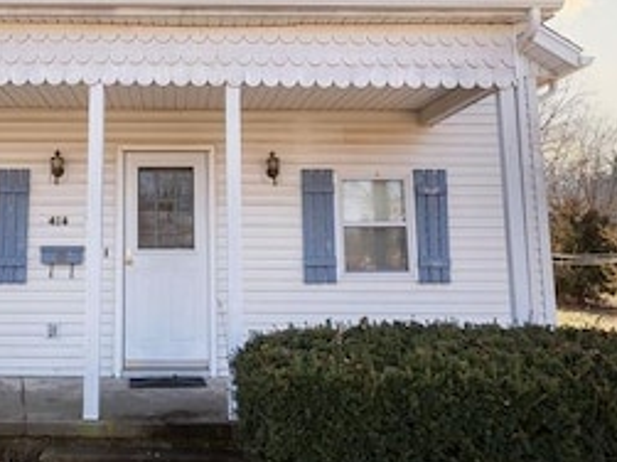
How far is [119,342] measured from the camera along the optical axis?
6679mm

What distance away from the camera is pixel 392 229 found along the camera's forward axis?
752 cm

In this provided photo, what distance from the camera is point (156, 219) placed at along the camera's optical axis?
6919 millimetres

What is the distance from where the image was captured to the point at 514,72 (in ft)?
18.9

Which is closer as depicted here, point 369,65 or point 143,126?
point 369,65

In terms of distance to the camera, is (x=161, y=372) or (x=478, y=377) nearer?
(x=478, y=377)

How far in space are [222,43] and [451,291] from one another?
3.86 m

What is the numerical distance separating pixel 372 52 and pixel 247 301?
9.76 ft

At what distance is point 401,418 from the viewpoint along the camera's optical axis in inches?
138

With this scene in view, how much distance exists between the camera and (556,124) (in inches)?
977

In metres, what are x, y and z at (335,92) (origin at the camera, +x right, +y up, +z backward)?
(0.22, 1.39, -6.50)

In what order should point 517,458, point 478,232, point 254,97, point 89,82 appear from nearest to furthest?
point 517,458, point 89,82, point 254,97, point 478,232

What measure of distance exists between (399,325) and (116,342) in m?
3.22

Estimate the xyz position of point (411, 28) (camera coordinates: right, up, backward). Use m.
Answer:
(0.81, 1.71, -5.58)

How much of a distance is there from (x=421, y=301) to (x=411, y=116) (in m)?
2.02

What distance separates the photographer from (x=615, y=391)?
3.65m

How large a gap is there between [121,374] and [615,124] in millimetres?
24144

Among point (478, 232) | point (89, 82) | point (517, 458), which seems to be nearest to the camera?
point (517, 458)

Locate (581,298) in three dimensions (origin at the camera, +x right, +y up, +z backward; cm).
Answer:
(555, -133, -1558)

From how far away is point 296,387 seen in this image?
3.61m

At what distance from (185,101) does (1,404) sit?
3.42m

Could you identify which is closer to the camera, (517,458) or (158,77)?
(517,458)

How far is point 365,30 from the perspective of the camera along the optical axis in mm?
5477
